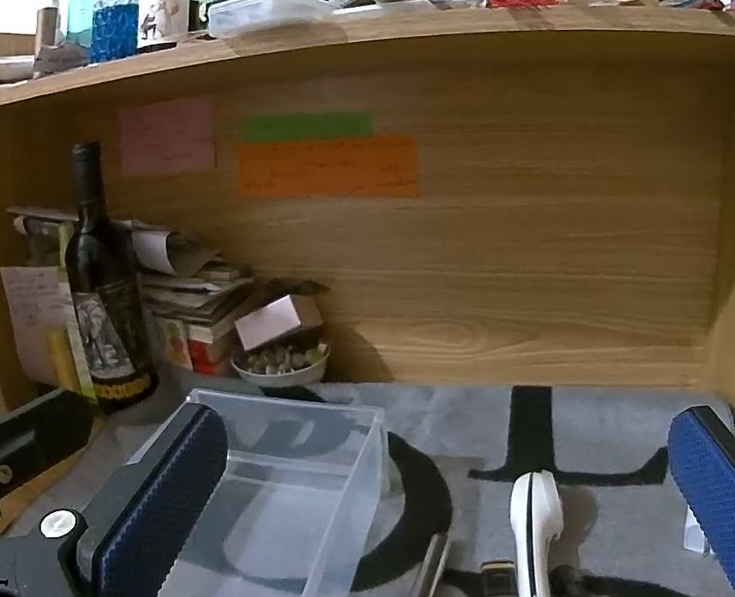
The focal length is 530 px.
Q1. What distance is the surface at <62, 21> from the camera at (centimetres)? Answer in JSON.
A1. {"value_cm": 43.5}

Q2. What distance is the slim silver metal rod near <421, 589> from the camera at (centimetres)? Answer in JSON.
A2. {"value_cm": 30.5}

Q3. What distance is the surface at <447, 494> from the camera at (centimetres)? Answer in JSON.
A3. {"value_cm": 39.9}

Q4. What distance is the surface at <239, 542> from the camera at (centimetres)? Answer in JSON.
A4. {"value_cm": 35.7}

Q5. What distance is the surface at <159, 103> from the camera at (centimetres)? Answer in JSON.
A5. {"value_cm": 58.6}

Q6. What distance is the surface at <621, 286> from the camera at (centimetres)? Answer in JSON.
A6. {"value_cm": 50.9}

